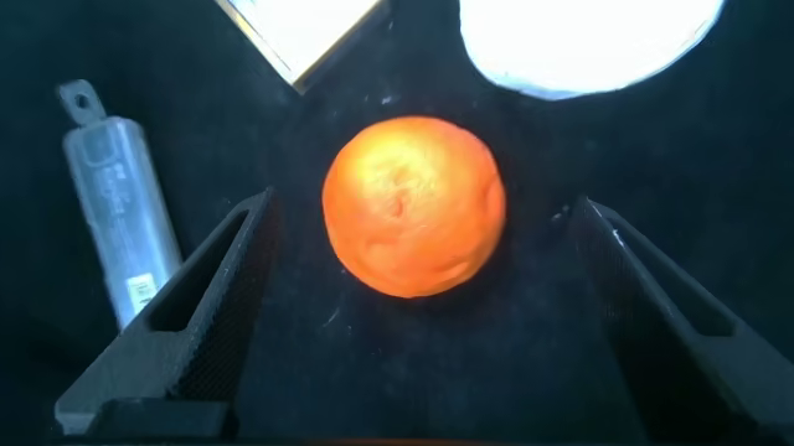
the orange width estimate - 6.7cm
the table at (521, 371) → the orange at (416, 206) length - 11.5cm
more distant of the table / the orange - the table
